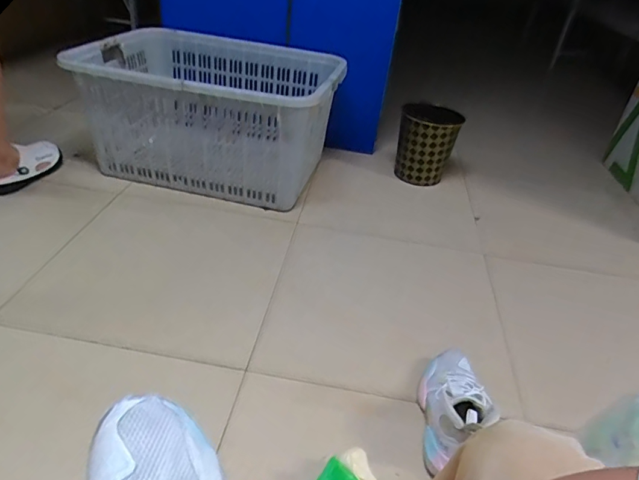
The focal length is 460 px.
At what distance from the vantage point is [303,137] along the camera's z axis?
5.020 ft

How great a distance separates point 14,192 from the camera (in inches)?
61.16

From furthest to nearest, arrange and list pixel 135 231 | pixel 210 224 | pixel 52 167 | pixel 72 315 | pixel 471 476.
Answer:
pixel 52 167, pixel 210 224, pixel 135 231, pixel 72 315, pixel 471 476

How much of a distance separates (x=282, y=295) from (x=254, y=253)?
21.9 cm

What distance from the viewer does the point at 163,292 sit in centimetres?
116.3

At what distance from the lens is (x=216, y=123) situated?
4.712ft

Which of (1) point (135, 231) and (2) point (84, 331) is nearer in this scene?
(2) point (84, 331)

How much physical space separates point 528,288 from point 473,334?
22.5cm

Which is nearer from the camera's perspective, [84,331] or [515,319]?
[84,331]

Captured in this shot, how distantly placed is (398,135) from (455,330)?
37.93 inches

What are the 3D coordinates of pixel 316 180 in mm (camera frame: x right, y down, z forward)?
(-13, -228, 1751)

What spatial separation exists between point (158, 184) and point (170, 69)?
2.155ft

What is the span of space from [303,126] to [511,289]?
32.62 inches

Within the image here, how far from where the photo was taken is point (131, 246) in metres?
1.23

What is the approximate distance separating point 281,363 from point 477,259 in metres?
0.72

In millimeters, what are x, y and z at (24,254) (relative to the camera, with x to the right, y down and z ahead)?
(-887, 44, 1384)

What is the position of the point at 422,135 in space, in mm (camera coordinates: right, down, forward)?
(392, -395, 1747)

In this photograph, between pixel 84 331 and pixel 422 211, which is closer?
pixel 84 331

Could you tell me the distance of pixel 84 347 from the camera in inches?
40.55

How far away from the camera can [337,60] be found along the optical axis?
69.03 inches

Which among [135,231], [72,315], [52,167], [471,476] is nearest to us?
[471,476]

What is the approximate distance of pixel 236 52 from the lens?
1.91 m

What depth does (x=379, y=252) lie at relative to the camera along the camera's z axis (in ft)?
4.92
